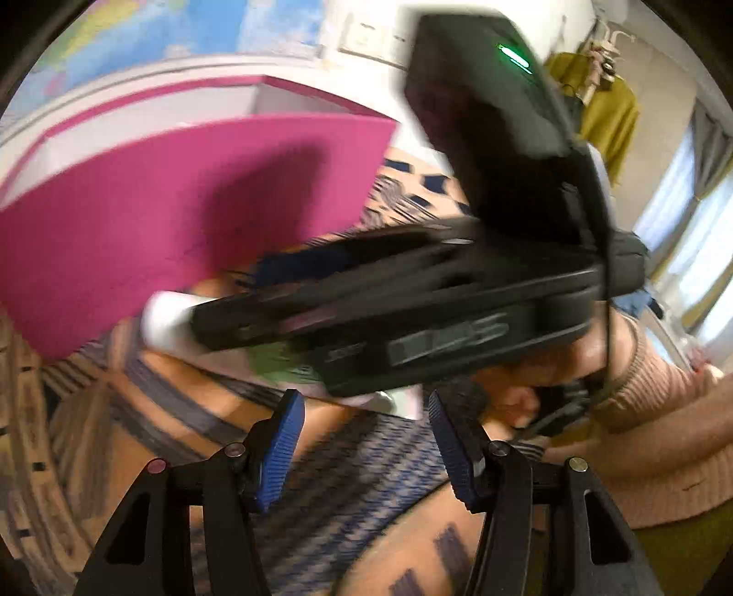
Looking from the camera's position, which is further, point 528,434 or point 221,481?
point 528,434

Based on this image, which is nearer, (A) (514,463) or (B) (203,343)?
(A) (514,463)

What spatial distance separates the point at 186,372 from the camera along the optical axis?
126 millimetres

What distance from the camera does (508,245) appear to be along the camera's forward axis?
0.248 feet

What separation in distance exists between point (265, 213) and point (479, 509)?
188mm

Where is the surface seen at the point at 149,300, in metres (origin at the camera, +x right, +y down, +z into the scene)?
(-0.136, -0.014, 0.137)

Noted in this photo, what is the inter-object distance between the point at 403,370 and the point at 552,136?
0.074 metres

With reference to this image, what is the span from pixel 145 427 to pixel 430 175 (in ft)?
1.469

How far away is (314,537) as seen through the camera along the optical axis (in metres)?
0.096

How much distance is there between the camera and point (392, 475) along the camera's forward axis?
0.405 ft

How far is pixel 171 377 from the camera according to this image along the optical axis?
0.399 ft

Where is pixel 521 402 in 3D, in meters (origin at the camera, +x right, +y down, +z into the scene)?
(0.079, 0.041, 0.126)

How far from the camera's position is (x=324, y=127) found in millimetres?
140

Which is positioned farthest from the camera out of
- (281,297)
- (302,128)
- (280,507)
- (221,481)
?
(302,128)

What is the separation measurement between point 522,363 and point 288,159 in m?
0.168

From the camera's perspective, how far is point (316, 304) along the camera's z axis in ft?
0.240

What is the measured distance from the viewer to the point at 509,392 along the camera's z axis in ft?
0.404
